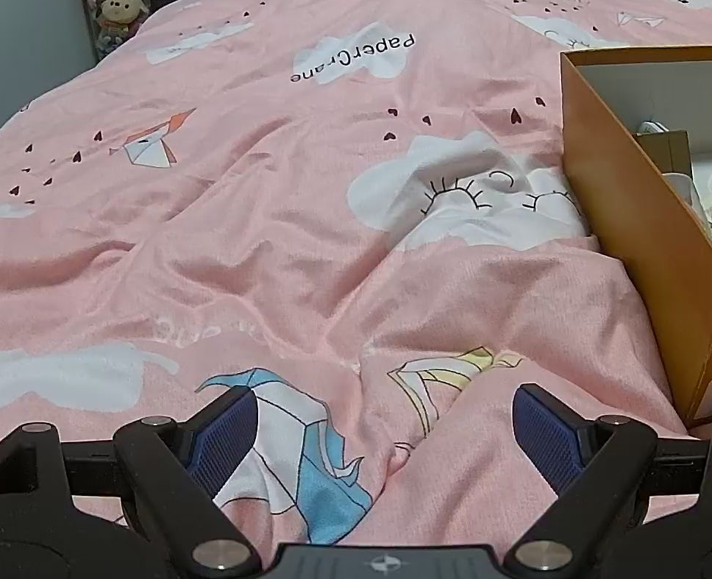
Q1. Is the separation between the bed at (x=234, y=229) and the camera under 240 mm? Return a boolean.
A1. false

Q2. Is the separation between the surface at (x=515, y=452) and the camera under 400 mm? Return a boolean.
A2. true

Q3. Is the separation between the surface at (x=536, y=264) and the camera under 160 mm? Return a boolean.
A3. false

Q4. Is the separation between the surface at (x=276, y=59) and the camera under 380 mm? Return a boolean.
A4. false

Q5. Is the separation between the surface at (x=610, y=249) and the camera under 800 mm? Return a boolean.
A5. true

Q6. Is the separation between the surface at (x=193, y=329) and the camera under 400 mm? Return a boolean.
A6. true

